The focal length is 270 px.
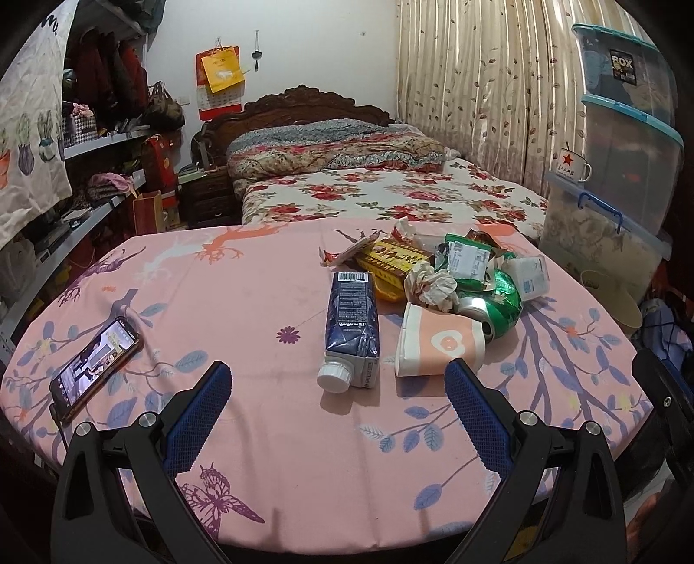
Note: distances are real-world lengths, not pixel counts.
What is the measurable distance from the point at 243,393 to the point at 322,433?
84 mm

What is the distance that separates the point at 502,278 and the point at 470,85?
5.914 ft

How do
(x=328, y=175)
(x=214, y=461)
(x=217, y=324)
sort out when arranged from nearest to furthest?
(x=214, y=461), (x=217, y=324), (x=328, y=175)

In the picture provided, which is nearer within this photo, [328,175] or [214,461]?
[214,461]

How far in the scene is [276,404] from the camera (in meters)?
0.220

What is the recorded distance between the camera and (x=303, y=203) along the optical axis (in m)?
0.928

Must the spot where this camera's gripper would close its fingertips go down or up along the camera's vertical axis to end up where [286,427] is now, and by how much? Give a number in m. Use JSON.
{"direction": "down", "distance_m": 0.081}

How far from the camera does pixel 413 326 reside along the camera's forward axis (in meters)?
0.250

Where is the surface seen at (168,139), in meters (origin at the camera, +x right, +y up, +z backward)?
(-1.394, 1.232, -1.564)

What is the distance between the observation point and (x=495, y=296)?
0.878 ft

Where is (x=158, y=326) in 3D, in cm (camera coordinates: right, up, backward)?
(-23.9, -4.6, -29.0)

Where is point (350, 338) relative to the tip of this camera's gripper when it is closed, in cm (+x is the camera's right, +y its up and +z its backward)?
(0.9, -0.5, -9.1)

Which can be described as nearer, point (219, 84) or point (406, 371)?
point (406, 371)

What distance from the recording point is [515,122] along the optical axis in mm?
1081

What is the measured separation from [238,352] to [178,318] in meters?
0.115

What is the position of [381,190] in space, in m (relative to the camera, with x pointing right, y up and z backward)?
(0.181, 0.441, -1.090)

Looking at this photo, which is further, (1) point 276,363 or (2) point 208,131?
(2) point 208,131

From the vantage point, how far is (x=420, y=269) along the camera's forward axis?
0.914 feet

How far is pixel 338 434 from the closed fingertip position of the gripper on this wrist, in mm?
110

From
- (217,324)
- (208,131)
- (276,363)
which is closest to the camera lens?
(276,363)

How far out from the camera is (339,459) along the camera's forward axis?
0.183 metres

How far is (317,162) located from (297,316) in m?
1.309

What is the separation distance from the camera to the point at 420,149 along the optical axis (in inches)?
57.85

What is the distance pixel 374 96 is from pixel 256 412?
2.727m

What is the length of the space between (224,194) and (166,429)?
195.2 cm

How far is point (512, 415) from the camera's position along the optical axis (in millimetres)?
66

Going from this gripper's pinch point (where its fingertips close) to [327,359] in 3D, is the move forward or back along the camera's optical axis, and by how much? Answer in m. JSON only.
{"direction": "forward", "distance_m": 0.087}
